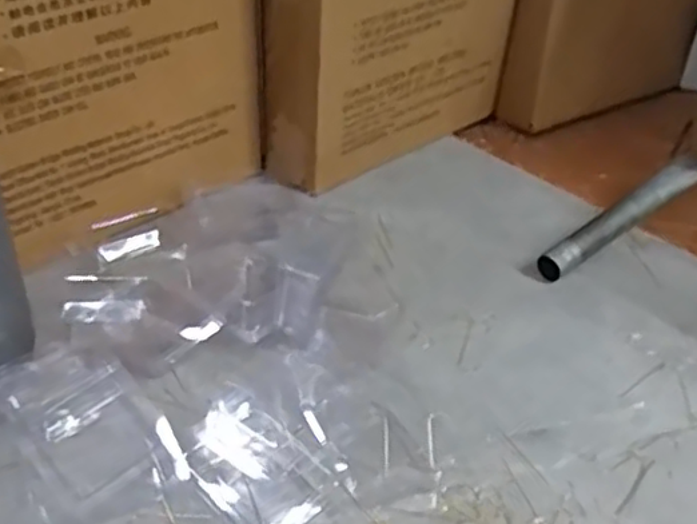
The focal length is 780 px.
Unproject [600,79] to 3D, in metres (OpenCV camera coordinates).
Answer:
(0.272, -0.198, 0.880)

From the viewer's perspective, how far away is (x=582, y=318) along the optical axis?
2.008 ft

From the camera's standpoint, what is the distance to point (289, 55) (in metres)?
0.689

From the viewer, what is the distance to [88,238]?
2.113 feet

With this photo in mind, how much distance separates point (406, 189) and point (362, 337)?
0.757 ft

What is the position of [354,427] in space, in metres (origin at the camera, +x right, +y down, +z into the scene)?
(0.003, 0.107, 0.500)

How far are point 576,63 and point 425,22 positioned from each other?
0.661 ft

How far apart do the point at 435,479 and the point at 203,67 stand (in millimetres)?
395

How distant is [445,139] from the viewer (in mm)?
846

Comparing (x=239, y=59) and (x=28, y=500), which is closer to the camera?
(x=28, y=500)

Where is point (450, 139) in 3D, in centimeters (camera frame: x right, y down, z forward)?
(10.8, -13.0, 85.3)

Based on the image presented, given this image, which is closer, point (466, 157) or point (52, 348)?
point (52, 348)

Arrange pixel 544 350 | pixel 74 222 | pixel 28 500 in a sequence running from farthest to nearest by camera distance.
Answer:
pixel 74 222 → pixel 544 350 → pixel 28 500

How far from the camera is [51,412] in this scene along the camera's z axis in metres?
0.480

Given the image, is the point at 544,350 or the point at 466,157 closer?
the point at 544,350

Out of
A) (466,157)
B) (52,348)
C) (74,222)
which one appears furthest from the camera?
(466,157)

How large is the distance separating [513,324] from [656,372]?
103 millimetres

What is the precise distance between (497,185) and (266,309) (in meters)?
0.335

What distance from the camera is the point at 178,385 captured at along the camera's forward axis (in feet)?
1.722

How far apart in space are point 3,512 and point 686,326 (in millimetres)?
498

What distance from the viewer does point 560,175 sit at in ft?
2.738

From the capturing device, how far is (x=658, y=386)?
0.552 meters

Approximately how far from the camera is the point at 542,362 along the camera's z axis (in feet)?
1.846
